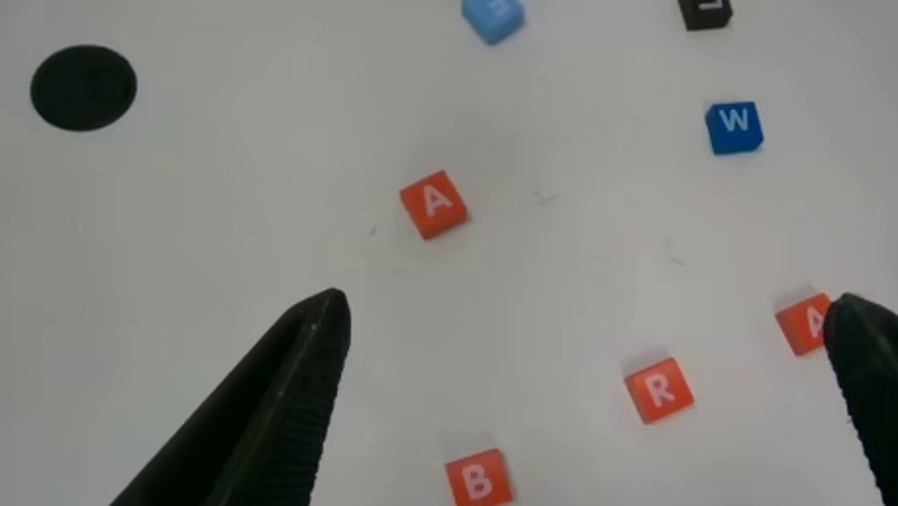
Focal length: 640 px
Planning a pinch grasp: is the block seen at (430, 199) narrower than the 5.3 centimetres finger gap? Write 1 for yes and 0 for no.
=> 1
